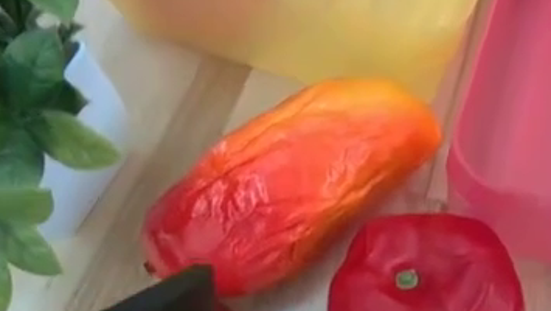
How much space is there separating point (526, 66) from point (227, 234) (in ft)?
0.555

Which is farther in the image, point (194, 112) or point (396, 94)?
point (194, 112)

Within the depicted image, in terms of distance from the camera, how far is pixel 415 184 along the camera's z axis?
0.708ft

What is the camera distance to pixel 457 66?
0.788 ft

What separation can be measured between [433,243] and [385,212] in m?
0.062

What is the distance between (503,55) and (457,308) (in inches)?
6.02

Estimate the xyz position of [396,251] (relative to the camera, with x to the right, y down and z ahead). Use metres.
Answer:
(0.038, 0.030, 0.152)

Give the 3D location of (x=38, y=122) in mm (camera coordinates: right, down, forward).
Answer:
(-57, -8, 132)

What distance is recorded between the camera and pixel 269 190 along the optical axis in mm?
171

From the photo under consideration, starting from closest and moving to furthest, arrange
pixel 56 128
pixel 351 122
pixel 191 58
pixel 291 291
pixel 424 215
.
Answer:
pixel 56 128 < pixel 424 215 < pixel 351 122 < pixel 291 291 < pixel 191 58

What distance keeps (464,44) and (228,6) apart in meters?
0.116

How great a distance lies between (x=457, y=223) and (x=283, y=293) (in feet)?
0.266

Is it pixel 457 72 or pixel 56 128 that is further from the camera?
pixel 457 72

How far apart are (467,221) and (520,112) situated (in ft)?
0.315

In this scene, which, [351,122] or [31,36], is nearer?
[31,36]

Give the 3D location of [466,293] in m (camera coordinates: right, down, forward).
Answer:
(0.056, 0.040, 0.138)

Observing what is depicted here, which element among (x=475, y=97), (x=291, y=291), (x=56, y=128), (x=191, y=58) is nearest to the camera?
(x=56, y=128)

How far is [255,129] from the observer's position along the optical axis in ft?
0.599

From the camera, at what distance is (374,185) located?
0.594ft

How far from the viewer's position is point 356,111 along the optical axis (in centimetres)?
18.2

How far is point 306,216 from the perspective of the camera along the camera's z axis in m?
0.170

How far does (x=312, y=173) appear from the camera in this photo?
173 millimetres

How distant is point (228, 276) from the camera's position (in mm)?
170
